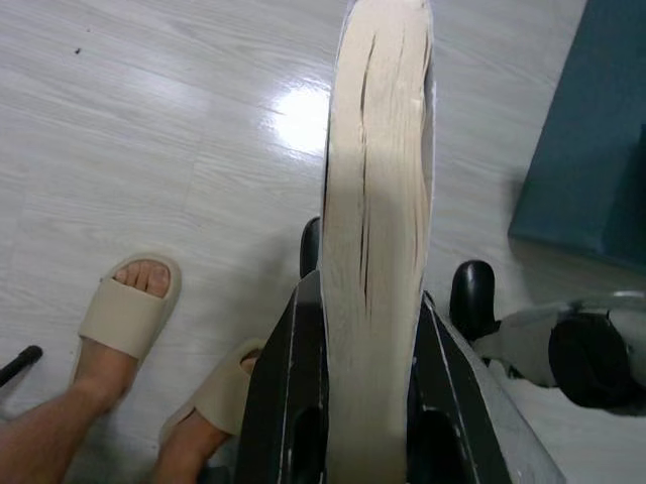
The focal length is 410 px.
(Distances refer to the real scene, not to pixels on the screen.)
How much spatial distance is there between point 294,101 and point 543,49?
42.6 cm

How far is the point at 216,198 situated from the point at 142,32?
0.875 ft

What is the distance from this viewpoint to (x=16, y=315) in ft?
1.968

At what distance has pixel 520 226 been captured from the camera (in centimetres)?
66.4

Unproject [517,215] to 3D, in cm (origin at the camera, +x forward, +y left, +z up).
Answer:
(67.8, -31.6, 3.9)

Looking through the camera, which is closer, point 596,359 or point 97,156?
point 596,359

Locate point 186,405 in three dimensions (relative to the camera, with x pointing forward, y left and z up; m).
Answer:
(0.640, 0.218, -0.262)

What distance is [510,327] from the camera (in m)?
0.516

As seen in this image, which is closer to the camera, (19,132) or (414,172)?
(414,172)

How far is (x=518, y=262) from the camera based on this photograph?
0.687m

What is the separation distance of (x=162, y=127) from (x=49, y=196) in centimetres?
18.9

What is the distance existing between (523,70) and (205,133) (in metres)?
0.525

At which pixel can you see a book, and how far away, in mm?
[378,202], 64 mm

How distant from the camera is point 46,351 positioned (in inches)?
23.96

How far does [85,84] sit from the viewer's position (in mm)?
598

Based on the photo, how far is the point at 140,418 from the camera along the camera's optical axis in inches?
24.93

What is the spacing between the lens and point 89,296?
0.612 m

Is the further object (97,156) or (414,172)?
(97,156)
